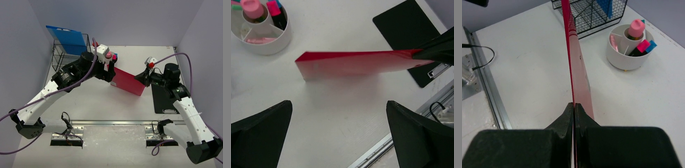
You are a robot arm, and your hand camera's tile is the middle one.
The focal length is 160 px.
Q: is the pen cup @ (259,32) more right than the gripper fingers
A: No
Q: For this image, determine the depth of the pen cup @ (259,32). I need it in centimetres.
A: 42.0 cm
